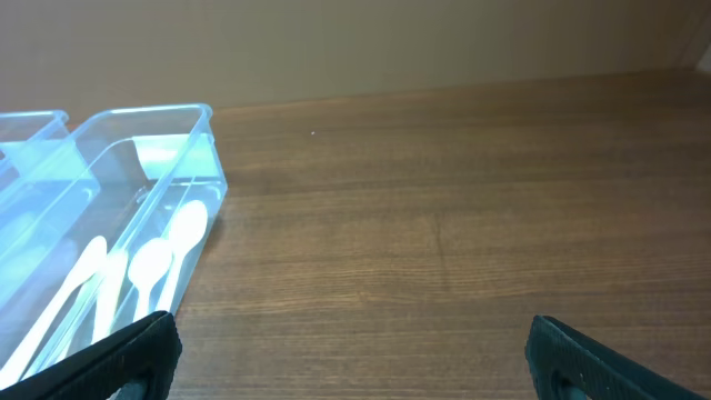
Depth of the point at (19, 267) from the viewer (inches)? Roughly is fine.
14 inches.

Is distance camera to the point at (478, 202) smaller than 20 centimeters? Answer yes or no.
No.

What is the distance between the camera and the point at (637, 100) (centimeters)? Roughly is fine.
51 centimeters.

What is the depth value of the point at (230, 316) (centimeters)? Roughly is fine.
30 centimeters.

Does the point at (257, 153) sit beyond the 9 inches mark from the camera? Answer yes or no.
Yes.

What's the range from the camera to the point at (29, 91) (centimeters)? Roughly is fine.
55 centimeters.

